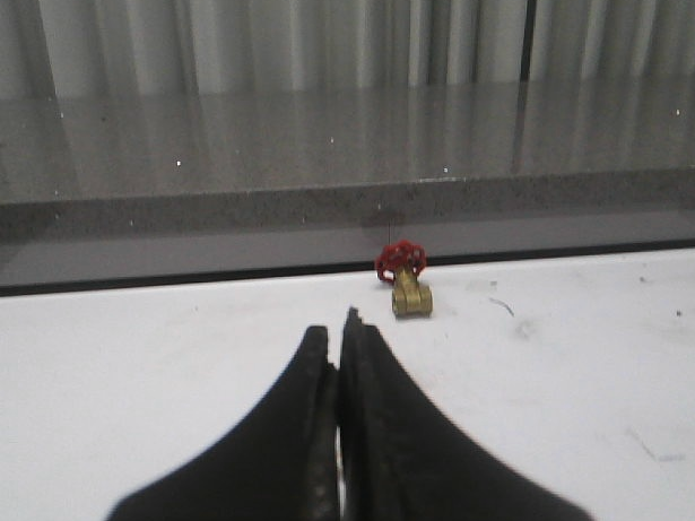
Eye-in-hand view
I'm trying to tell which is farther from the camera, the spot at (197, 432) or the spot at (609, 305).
spot at (609, 305)

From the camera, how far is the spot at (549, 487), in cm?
33.2

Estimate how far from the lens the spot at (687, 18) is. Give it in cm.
117.5

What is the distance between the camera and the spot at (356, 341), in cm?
11.4

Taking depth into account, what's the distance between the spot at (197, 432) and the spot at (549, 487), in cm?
22.5

